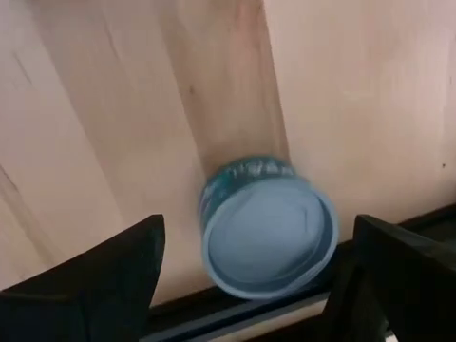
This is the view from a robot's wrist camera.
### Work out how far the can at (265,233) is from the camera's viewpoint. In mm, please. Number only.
135

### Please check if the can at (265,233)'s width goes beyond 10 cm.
nope

